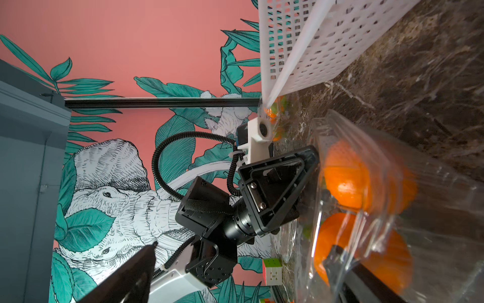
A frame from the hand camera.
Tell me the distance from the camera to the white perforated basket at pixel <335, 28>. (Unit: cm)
13.4 cm
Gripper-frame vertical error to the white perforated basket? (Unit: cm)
11.2 cm up
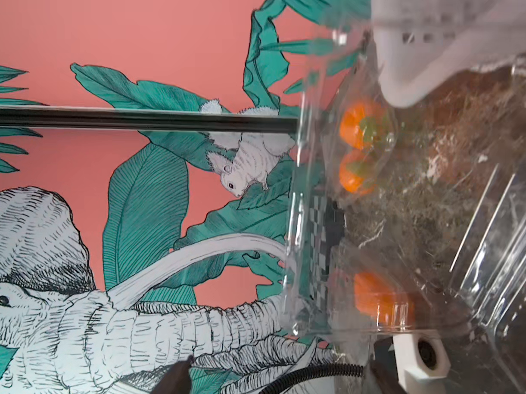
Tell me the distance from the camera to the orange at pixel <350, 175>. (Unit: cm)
40.0 cm
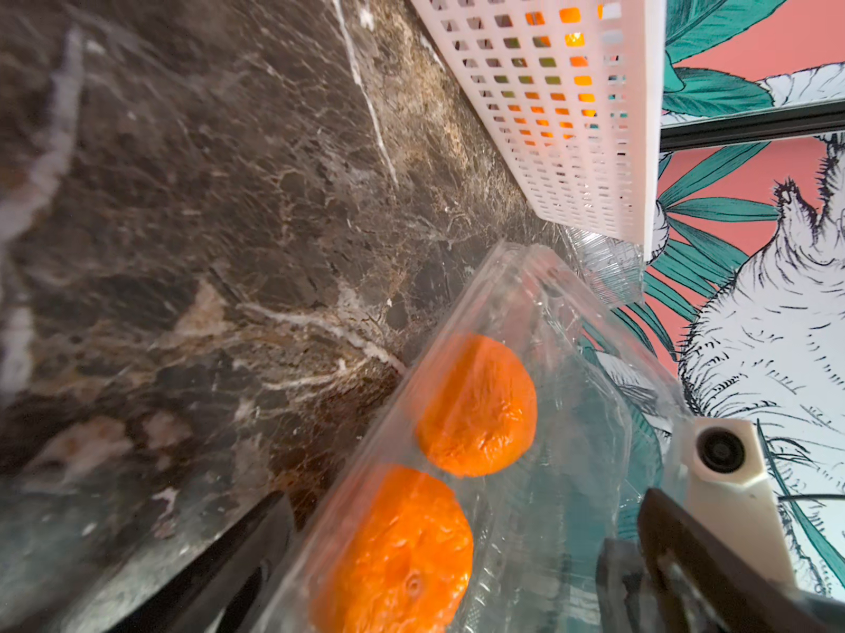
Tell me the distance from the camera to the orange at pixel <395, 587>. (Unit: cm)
11.5 cm
